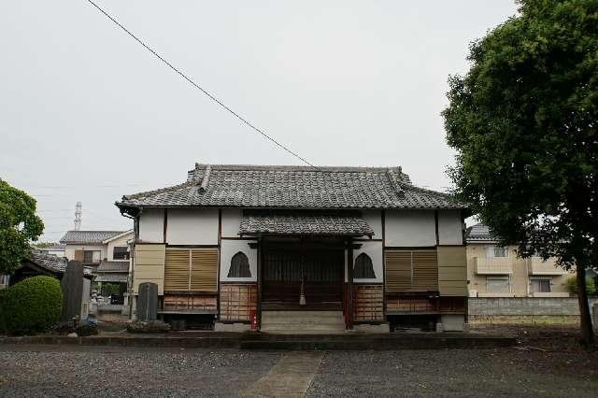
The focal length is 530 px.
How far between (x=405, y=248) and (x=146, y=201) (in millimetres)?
9388

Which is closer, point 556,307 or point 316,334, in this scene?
point 316,334

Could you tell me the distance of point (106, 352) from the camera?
13484 millimetres

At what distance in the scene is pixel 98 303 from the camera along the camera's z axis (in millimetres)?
36531

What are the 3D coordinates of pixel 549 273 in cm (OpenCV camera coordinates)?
(1799, 533, 3794)

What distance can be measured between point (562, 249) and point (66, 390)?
40.2ft

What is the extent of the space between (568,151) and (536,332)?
11.5m

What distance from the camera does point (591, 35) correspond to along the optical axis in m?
10.4

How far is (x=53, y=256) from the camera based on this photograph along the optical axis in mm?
24984

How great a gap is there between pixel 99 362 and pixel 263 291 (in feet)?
24.8

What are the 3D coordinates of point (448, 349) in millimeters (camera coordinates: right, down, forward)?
(4128, 4153, 14562)

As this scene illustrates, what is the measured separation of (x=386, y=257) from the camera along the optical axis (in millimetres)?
18969

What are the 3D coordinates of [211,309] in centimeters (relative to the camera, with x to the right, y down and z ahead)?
(-303, 384, 1833)

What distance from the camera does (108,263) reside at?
4609 cm

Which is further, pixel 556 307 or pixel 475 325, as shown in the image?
pixel 556 307

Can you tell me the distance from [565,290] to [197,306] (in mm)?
30548

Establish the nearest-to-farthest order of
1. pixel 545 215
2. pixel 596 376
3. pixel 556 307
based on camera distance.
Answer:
pixel 596 376, pixel 545 215, pixel 556 307

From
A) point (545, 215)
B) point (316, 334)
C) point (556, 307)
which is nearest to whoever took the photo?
point (545, 215)

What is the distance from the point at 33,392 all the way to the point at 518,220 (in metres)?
11.6

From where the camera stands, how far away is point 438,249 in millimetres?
18891

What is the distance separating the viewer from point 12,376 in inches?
386

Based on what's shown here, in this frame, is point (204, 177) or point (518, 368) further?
point (204, 177)

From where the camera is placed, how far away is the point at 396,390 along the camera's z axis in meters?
9.02
